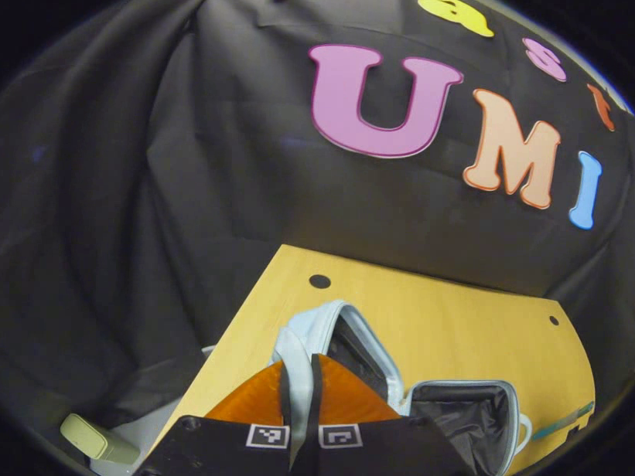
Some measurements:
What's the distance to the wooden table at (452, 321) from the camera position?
19.7 inches
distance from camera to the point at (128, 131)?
15.6 inches
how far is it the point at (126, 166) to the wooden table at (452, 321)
34.8 inches
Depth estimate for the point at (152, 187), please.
21.2 inches
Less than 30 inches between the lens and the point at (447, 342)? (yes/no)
Yes
